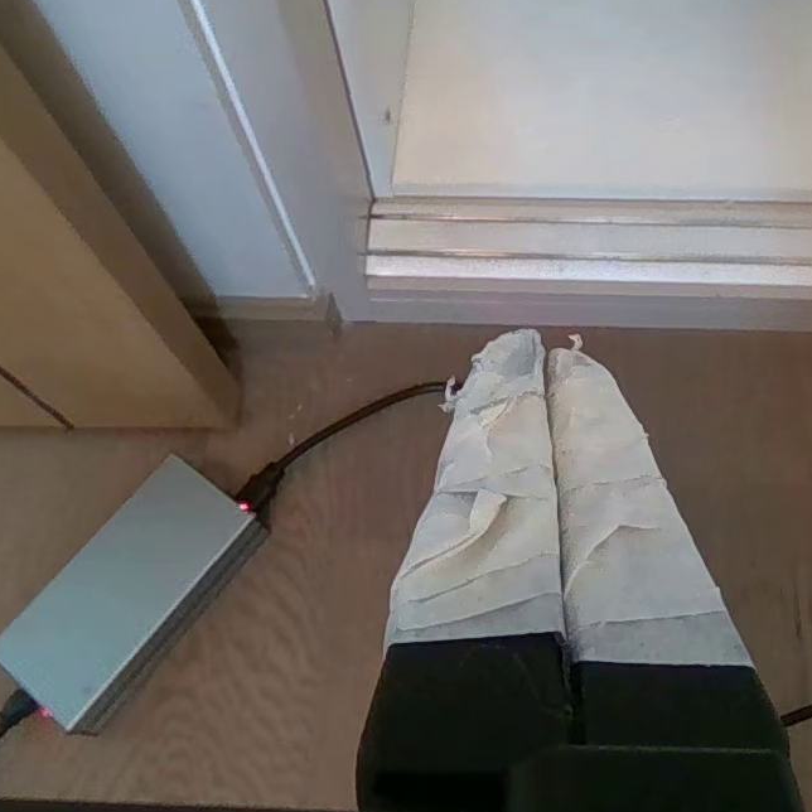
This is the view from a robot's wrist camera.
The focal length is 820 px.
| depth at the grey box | 26 in. |
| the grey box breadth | 4 in. |
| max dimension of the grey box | 8 in. |
